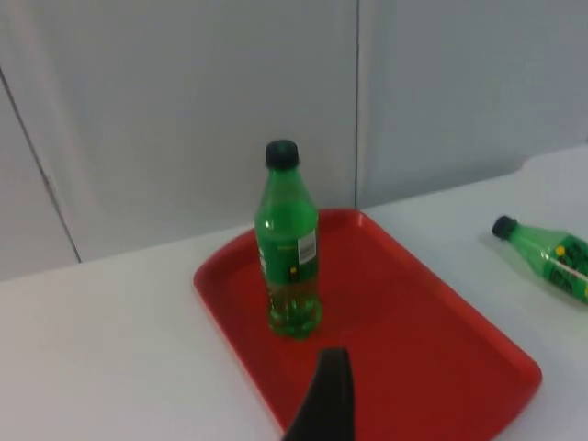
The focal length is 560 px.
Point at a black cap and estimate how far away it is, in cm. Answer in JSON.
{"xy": [280, 152], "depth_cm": 47.7}
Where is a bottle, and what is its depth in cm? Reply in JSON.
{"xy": [287, 218], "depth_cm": 51.2}
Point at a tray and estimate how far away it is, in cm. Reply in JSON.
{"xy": [439, 376], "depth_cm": 57.8}
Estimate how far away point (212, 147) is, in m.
0.688
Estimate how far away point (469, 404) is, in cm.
55.2
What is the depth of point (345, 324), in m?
0.636
